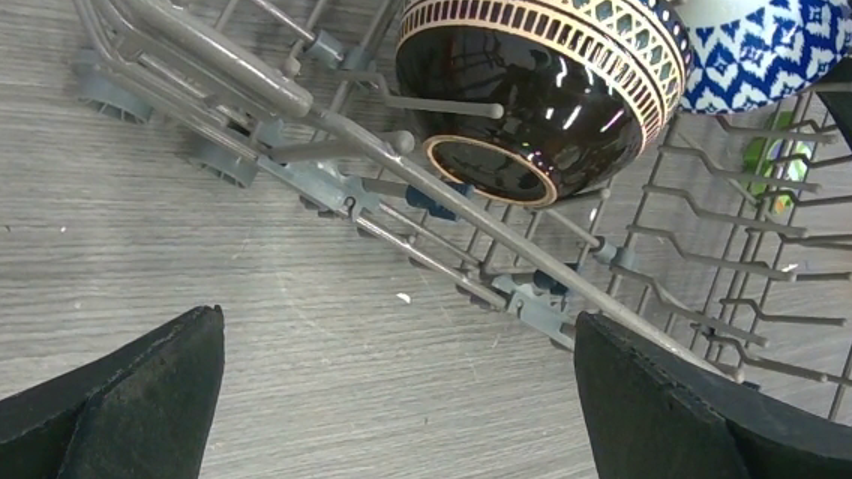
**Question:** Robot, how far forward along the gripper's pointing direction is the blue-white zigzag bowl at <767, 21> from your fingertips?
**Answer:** About 7.3 inches.

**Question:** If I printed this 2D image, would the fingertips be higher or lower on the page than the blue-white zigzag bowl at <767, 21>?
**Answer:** Lower.

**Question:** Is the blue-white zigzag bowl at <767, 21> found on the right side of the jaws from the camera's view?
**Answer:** Yes.

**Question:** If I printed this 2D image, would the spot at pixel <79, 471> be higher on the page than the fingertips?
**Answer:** No.

